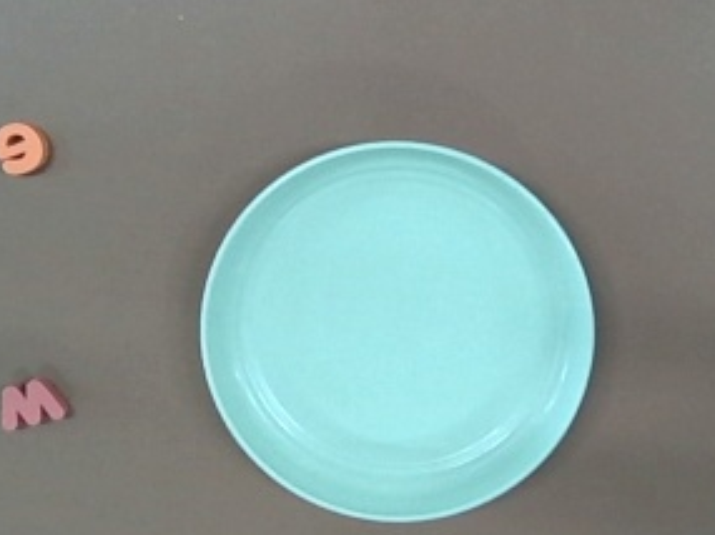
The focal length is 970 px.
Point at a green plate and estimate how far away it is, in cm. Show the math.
Location: (395, 330)
Opposite edges: (201, 331), (595, 331)
Apparent size = 595 − 201 = 394 px
True size ≈ 20.0 cm
Distance from the camera = focal length × true size ÷ apparent size = 970 × 20.0 ÷ 394 = 49.2 cm
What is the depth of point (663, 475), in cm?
52.8
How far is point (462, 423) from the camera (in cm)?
52.0
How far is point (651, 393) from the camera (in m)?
0.518
